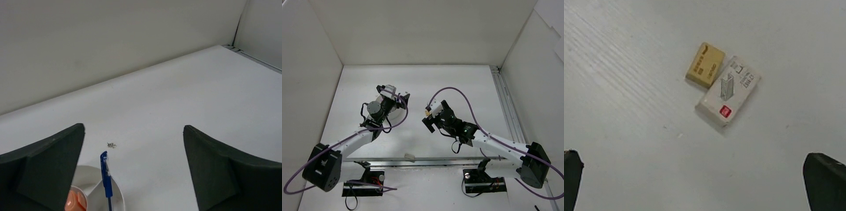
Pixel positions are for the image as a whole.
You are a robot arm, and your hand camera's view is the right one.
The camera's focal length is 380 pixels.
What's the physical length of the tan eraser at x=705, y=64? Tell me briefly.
The length of the tan eraser at x=705, y=64 is about 3.5 cm.
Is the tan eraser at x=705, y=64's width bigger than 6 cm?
No.
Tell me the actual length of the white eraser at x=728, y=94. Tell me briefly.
Judging from the image, the white eraser at x=728, y=94 is about 5.6 cm long.
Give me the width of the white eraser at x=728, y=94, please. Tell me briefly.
The white eraser at x=728, y=94 is roughly 2.8 cm across.
